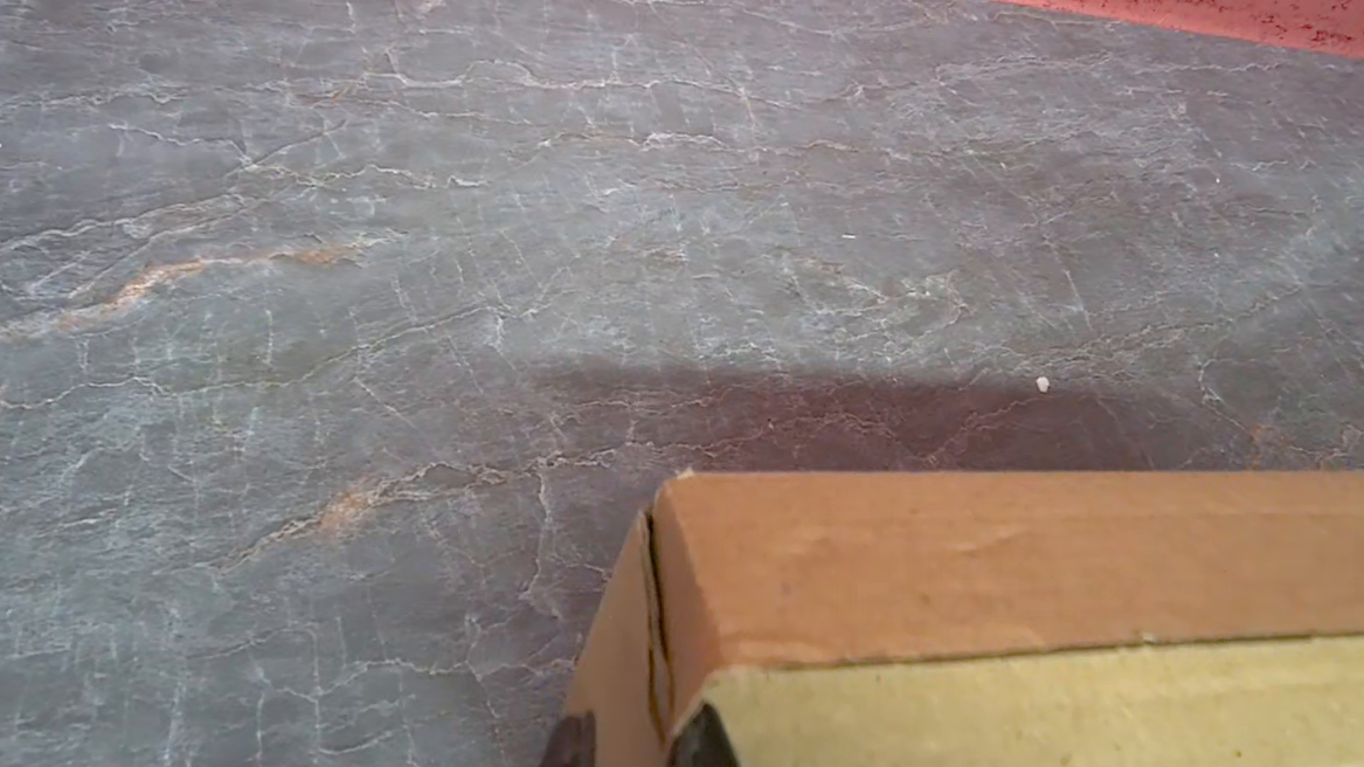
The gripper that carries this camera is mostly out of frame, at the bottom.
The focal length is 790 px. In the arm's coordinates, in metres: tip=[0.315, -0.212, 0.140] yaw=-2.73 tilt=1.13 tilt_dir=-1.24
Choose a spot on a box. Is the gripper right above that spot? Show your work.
Box: pixel (998, 668)
Where the gripper would land: (628, 761)
Error right in the picture ≈ 0.041 m
Error up in the picture ≈ 0.007 m
Picture right, in the arm's axes = (cos(yaw), sin(yaw)) = (cos(-2.73), sin(-2.73)) = (-0.916, -0.400)
Picture up, in the arm's axes = (-sin(yaw), cos(yaw)) = (0.400, -0.916)
Move = error right · picture right + error up · picture up = 0.041 · (-0.916, -0.400) + 0.007 · (0.400, -0.916) = (-0.035, -0.023) m
New position = tip + move = (0.315, -0.212) + (-0.035, -0.023) = (0.280, -0.235) m
Length of the move = √((-0.035)² + (-0.023)²) = 0.042 m
Lined up (within 0.02 m)? 0.042 ≥ 0.02, so no
